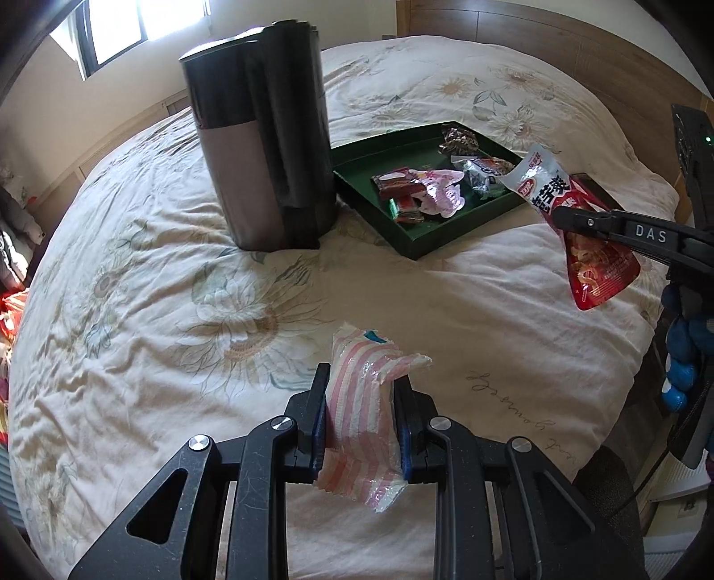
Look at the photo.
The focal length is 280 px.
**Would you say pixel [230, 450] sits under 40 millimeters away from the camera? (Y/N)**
N.

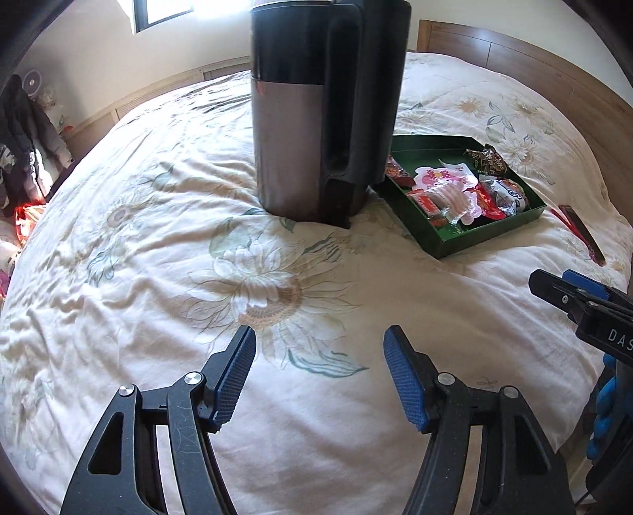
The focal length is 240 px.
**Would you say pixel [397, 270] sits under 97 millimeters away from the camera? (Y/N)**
N.

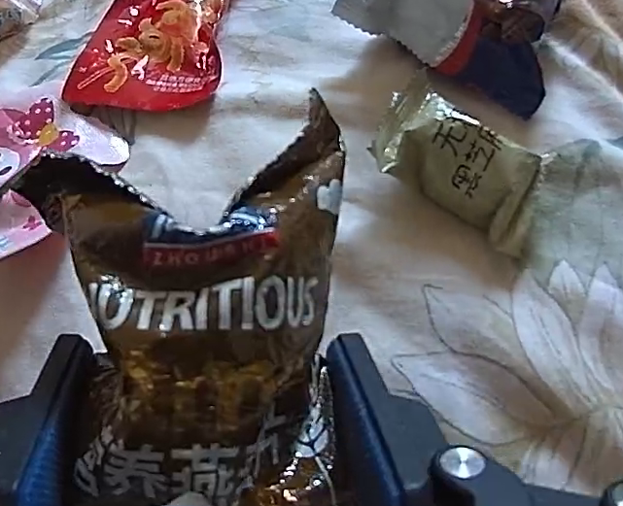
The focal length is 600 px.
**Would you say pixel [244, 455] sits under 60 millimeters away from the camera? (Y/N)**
N.

